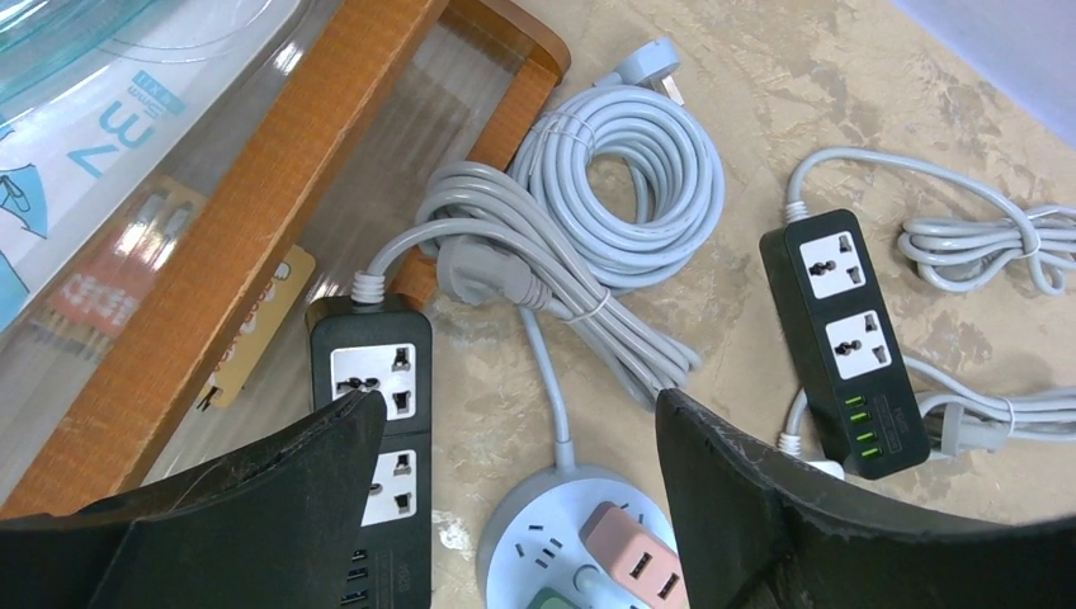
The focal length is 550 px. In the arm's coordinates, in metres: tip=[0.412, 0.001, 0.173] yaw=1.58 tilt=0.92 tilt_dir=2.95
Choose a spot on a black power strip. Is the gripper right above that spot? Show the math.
Black power strip: at (820, 269)
Spot straight below the gripper: (455, 372)
Offset right in the image ~ 0.209 m
Offset up in the image ~ 0.061 m
Image right, in the arm's axes = (cos(yaw), sin(yaw)) = (cos(1.58), sin(1.58)) = (-0.009, 1.000)
Image up, in the arm's axes = (-sin(yaw), cos(yaw)) = (-1.000, -0.009)
Move = offset right * image right + offset up * image up = 0.209 * (-0.009, 1.000) + 0.061 * (-1.000, -0.009) = (-0.063, 0.208) m
New position = tip + move = (0.412, 0.001) + (-0.063, 0.208) = (0.349, 0.209) m
Length of the move = sqrt((-0.063)**2 + 0.208**2) = 0.217 m
Lined up (within 0.02 m)? 0.217 >= 0.02, so no
